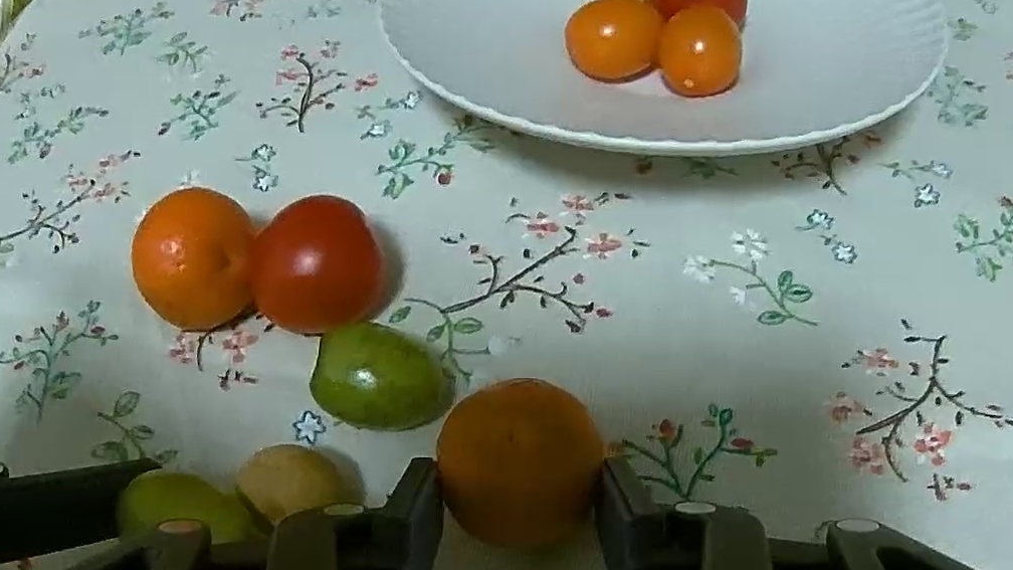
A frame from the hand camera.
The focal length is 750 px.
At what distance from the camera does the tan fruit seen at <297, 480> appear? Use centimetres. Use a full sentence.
The range from the camera to the tan fruit seen at <297, 480> is 16.6 cm.
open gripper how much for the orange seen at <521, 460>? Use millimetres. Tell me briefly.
The width of the orange seen at <521, 460> is 31 mm.
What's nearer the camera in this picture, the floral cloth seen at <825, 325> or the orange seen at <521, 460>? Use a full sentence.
Of the floral cloth seen at <825, 325> and the orange seen at <521, 460>, the lower depth value goes to the orange.
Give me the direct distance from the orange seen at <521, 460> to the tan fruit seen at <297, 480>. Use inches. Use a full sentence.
The vector from the orange seen at <521, 460> to the tan fruit seen at <297, 480> has a length of 2.5 in.
